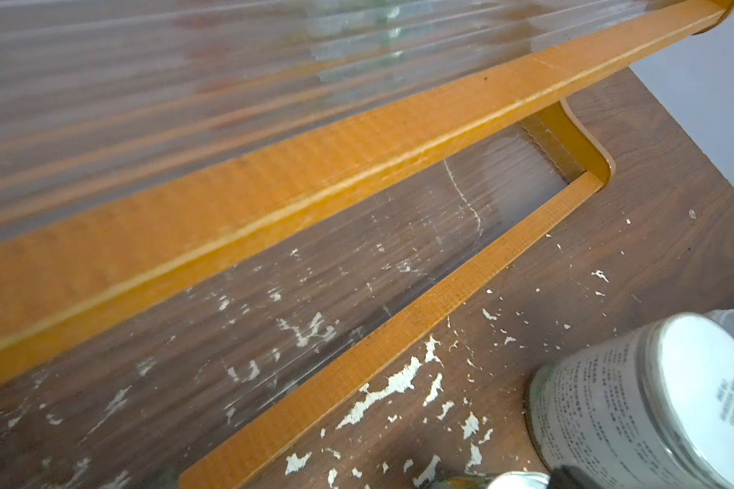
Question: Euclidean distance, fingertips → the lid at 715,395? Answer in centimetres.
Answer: 20.2

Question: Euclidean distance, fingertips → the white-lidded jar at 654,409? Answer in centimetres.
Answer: 17.2

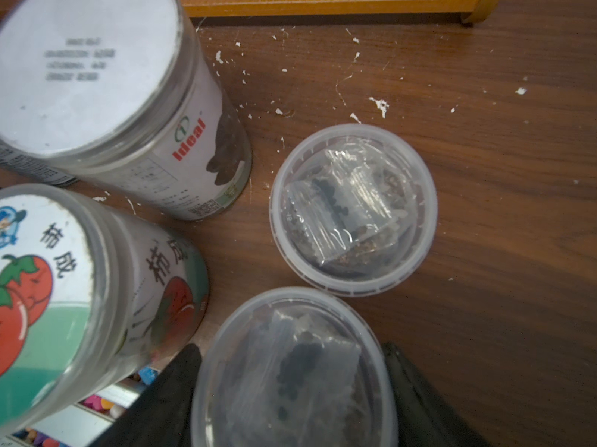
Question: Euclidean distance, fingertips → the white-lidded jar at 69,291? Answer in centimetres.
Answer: 8.2

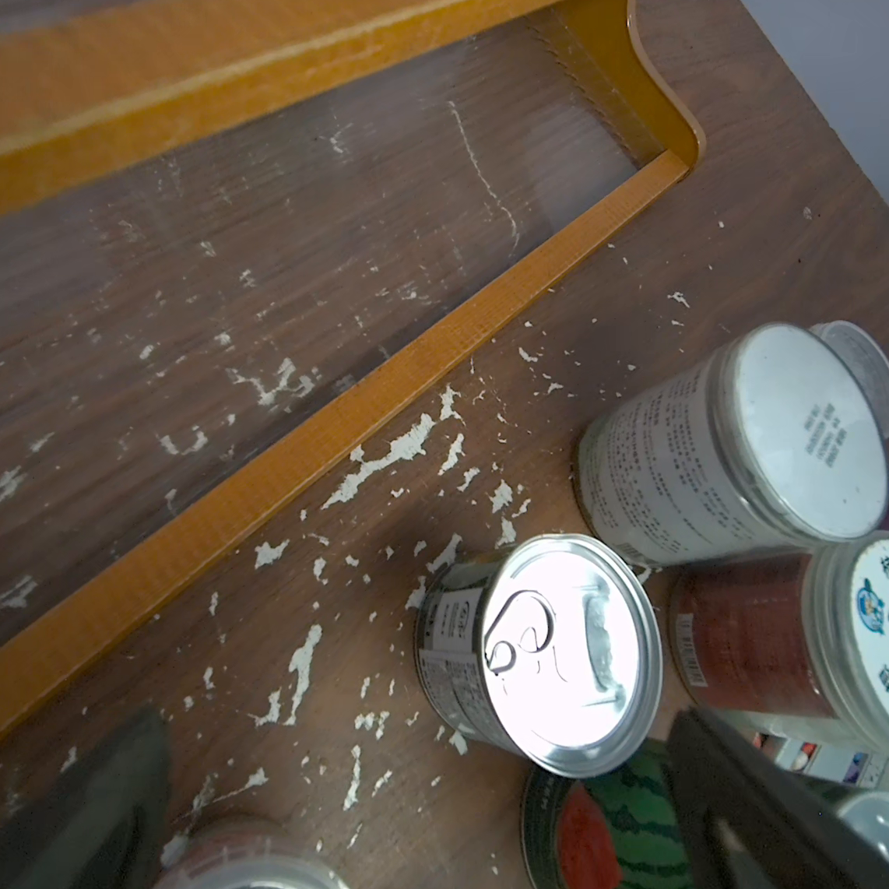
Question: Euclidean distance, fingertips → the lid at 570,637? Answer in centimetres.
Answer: 10.6

